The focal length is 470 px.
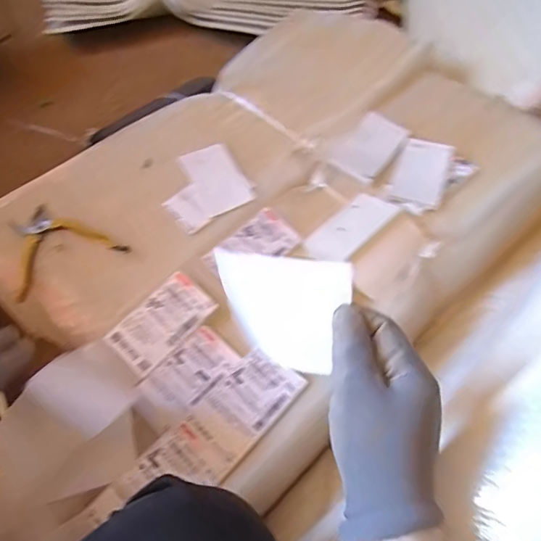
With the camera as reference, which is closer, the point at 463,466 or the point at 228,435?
the point at 463,466

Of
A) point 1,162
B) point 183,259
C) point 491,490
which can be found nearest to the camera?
point 491,490

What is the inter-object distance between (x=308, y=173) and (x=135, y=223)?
0.925 ft

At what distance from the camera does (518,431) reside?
28.0cm

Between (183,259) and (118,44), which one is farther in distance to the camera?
(118,44)

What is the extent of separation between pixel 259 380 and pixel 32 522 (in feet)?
0.911

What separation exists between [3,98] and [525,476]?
1.241 metres

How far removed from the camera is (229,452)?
0.517 metres

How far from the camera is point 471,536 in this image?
10.45 inches

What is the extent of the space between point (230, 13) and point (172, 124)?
0.546 metres

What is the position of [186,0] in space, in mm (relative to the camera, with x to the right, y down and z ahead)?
(-207, -668, 1161)

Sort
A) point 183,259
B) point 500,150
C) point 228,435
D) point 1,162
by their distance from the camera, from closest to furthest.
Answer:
point 228,435 < point 183,259 < point 500,150 < point 1,162

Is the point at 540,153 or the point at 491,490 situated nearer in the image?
the point at 491,490

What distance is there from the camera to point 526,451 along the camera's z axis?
0.272 m

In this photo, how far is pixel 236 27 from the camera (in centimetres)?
120.0

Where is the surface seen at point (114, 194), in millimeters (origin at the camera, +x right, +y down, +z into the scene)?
(-241, -117, 724)

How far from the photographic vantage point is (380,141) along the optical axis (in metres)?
0.770

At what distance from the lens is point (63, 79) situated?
1.143 m

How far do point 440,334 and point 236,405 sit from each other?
37.4cm

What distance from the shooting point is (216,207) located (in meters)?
0.703

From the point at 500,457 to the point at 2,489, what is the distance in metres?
0.497

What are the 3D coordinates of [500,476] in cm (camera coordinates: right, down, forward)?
(13.3, 11.9, 27.1)

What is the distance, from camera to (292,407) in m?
0.550
